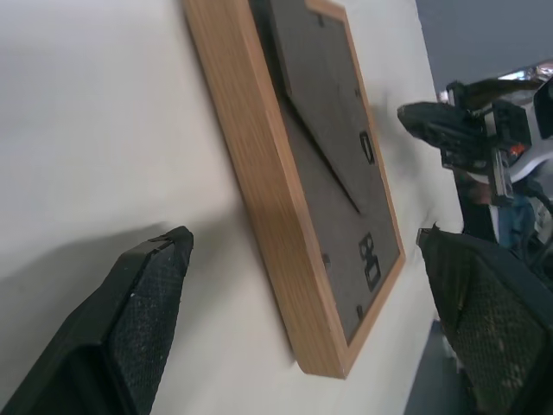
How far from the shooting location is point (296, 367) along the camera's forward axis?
0.511 ft

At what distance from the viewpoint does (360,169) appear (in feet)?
0.60

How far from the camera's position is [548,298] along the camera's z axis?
6.0 centimetres

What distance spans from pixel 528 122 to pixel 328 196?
20.0 cm

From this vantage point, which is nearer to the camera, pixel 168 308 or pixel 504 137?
pixel 168 308

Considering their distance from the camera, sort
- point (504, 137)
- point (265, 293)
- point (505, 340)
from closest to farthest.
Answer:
point (505, 340)
point (265, 293)
point (504, 137)

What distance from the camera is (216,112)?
0.13 metres

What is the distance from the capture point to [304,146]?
13.4 cm

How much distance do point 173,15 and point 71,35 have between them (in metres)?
0.04

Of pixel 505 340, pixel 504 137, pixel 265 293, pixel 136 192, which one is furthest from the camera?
pixel 504 137

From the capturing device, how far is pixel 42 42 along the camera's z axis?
0.274ft

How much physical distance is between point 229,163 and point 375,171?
10.4cm

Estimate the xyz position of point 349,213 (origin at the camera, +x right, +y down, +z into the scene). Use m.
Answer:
(0.035, 0.002, 0.164)

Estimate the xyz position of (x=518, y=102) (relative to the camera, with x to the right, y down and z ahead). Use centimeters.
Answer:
(18.1, -8.0, 25.0)

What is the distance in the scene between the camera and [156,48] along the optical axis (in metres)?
0.11

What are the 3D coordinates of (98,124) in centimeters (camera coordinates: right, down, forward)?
(-4.8, -2.3, 9.2)

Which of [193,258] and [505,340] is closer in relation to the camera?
[505,340]

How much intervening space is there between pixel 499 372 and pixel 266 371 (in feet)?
0.31

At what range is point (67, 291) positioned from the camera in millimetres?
82

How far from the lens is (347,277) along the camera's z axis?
0.15 m

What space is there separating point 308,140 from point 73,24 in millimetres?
85

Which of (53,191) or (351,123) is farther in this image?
(351,123)

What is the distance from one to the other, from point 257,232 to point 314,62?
78 mm
